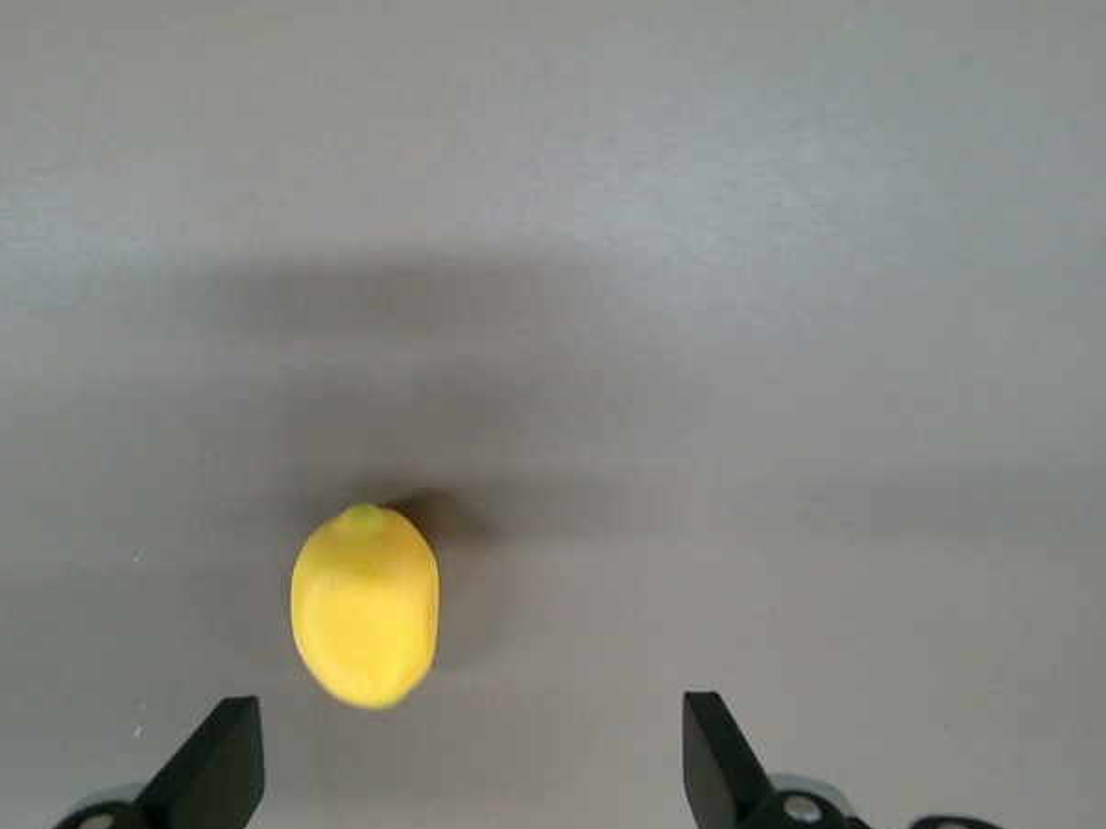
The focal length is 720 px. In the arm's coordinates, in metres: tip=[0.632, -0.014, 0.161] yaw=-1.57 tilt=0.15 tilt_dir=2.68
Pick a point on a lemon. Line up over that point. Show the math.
Lemon: pixel (364, 571)
Spot straight below the gripper: (516, 488)
Error right in the picture ≈ -0.058 m
Error up in the picture ≈ -0.020 m
Picture right, in the arm's axes = (cos(yaw), sin(yaw)) = (cos(-1.57), sin(-1.57)) = (0.001, -1.000)
Picture up, in the arm's axes = (-sin(yaw), cos(yaw)) = (1.000, 0.001)
Move = error right · picture right + error up · picture up = -0.058 · (0.001, -1.000) + (-0.020) · (1.000, 0.001) = (-0.020, 0.058) m
New position = tip + move = (0.632, -0.014) + (-0.020, 0.058) = (0.612, 0.044) m
Distance to move = √((-0.020)² + 0.058²) = 0.061 m
Lined up before moving (within 0.02 m)? 0.061 ≥ 0.02, so no
